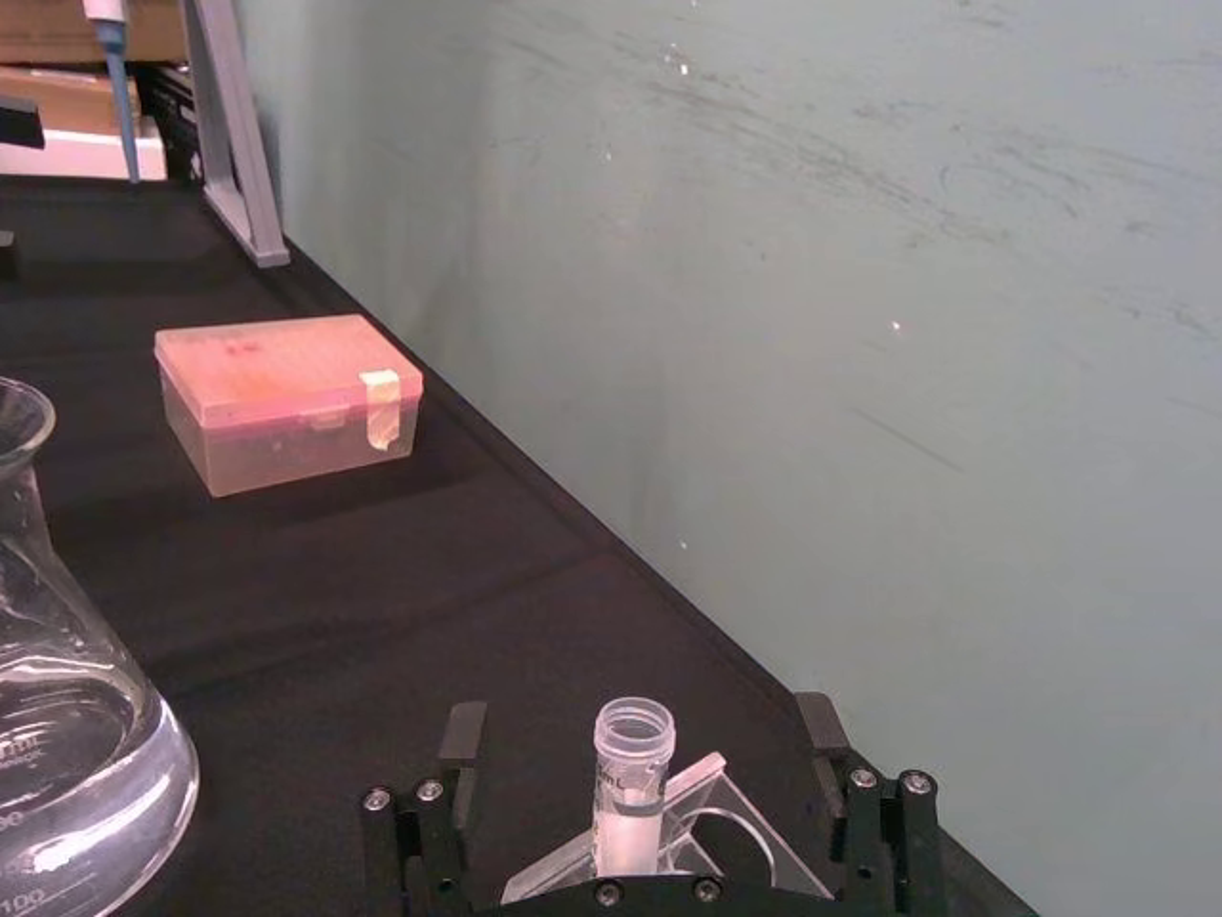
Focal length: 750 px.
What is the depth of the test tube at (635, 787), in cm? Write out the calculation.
Actual size ~ 1.5 cm
Edges: (596, 787), (663, 787)
Size in the image = 663 - 596 = 67 px
Distance from the camera = focal length * actual size / size in the image = 750 * 1.5 / 67 = 16.8 cm
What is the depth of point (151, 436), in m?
0.41
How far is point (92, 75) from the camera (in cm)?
144.2
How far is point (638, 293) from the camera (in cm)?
85.7
